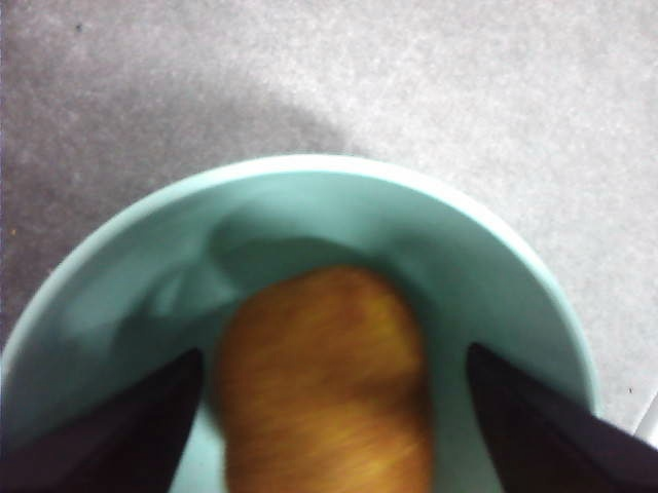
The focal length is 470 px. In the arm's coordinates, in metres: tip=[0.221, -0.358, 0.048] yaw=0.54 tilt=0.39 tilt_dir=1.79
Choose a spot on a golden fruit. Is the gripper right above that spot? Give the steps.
Golden fruit: pixel (327, 381)
Going straight down, the gripper lands at: (340, 359)
Error right in the image ≈ -0.006 m
Error up in the image ≈ 0.000 m
Image right, in the arm's axes = (cos(yaw), sin(yaw)) = (cos(0.54), sin(0.54)) = (0.858, 0.514)
Image up, in the arm's axes = (-sin(yaw), cos(yaw)) = (-0.514, 0.858)
Move = error right · image right + error up · image up = -0.006 · (0.858, 0.514) + 0.000 · (-0.514, 0.858) = (-0.005, -0.003) m
Target = tip + move = (0.221, -0.358) + (-0.005, -0.003) = (0.216, -0.361) m
Length of the move = √((-0.005)² + (-0.003)²) = 0.006 m
Lined up (within 0.02 m)? 0.006 < 0.02, so yes
